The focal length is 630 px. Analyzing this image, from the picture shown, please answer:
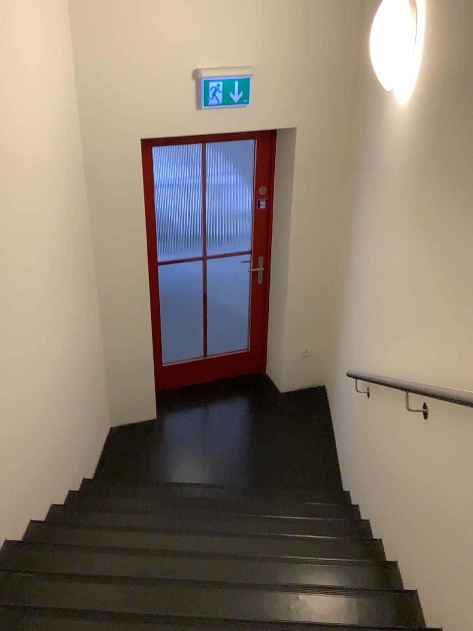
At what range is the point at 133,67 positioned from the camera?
140 inches

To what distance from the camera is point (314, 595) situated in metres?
2.31

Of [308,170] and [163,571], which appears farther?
[308,170]

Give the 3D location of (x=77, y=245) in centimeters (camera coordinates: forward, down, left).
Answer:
(362, -41, 92)

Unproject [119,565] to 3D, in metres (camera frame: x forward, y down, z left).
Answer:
(2.49, 0.98, 0.46)

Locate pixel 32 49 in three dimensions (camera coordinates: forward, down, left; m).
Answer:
(2.77, -1.19, 0.91)

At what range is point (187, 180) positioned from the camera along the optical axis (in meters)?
4.76

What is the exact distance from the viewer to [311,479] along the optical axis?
4.05 metres

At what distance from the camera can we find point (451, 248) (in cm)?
198

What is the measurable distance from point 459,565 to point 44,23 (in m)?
2.80

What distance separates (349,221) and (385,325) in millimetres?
1406

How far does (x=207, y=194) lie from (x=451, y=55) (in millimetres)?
3015

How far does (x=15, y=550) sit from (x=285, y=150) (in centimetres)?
300

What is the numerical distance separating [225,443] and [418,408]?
8.14 ft

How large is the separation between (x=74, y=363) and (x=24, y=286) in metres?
0.96

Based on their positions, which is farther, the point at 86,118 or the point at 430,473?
the point at 86,118

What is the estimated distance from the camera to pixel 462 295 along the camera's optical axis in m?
1.87

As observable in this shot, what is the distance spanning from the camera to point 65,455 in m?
3.54

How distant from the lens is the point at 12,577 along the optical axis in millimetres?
2362

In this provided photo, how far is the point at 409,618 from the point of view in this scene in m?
2.14

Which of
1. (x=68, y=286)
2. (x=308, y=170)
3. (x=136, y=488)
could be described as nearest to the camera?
(x=68, y=286)

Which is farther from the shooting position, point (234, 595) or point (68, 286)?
point (68, 286)

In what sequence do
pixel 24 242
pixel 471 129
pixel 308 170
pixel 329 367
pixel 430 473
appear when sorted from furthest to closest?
1. pixel 329 367
2. pixel 308 170
3. pixel 24 242
4. pixel 430 473
5. pixel 471 129
